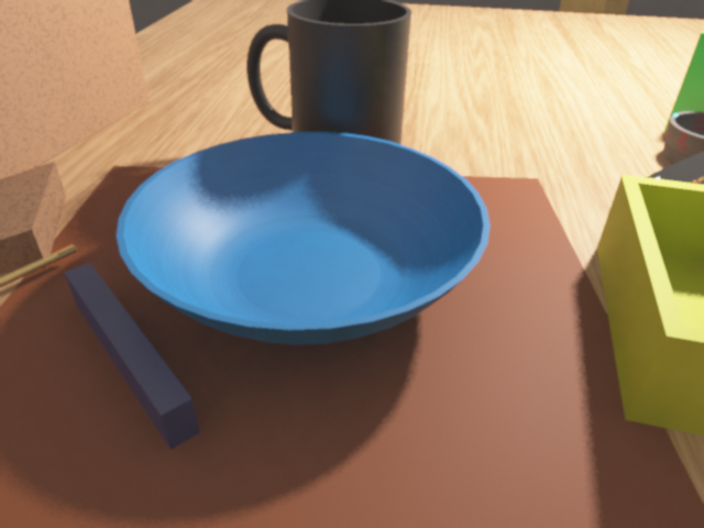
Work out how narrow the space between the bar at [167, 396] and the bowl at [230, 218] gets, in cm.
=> 1.6
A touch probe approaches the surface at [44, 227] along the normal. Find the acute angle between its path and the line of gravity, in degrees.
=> 90
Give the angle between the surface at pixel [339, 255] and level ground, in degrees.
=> 0
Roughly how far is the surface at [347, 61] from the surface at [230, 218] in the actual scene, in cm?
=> 11.3
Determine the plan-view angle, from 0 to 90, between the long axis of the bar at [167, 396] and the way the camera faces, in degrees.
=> 40
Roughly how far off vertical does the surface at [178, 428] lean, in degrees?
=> 0
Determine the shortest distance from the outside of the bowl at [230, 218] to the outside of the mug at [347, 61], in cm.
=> 0.8
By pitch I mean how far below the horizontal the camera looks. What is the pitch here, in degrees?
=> 37
